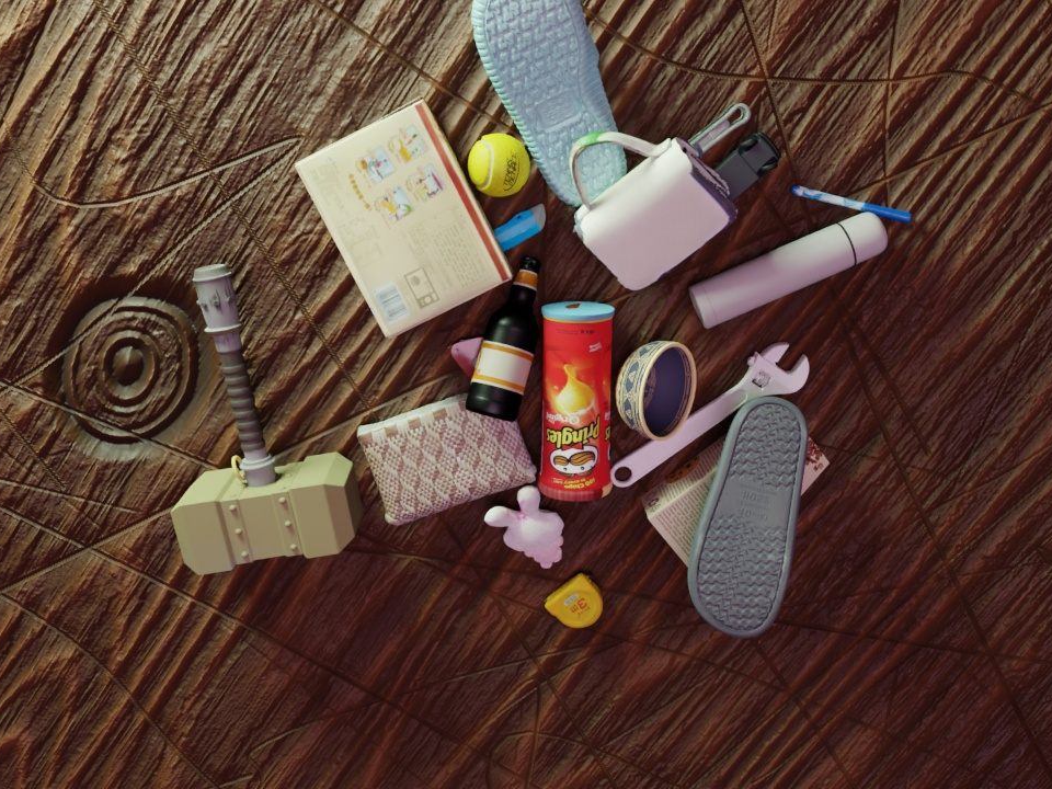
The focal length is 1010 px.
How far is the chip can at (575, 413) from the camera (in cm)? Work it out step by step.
Edge pixels: (577, 301), (574, 501)
Physical size across the line of sight ≈ 22.8 cm
Size in pixels = sqrt((577 - 574)^2 + (501 - 301)^2) = 200 px
Depth = focal length * physical size / size in pixels = 1010 * 22.8 / 200 = 115.1 cm
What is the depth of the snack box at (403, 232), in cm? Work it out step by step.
Edge pixels: (360, 128), (452, 309)
Physical size across the line of sight ≈ 21.6 cm
Size in pixels = sqrt((452 - 360)^2 + (309 - 128)^2) = 203 px
Depth = focal length * physical size / size in pixels = 1010 * 21.6 / 203 = 107.5 cm
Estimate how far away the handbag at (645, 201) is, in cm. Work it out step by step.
Edge pixels: (597, 135), (700, 248)
Physical size across the line of sight ≈ 16.0 cm
Size in pixels = sqrt((700 - 597)^2 + (248 - 135)^2) = 153 px
Depth = focal length * physical size / size in pixels = 1010 * 16.0 / 153 = 105.6 cm
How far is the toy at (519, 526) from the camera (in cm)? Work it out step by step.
Edge pixels: (496, 505), (547, 569)
Physical size across the line of sight ≈ 9.7 cm
Size in pixels = sqrt((547 - 496)^2 + (569 - 505)^2) = 82 px
Depth = focal length * physical size / size in pixels = 1010 * 9.7 / 82 = 119.5 cm
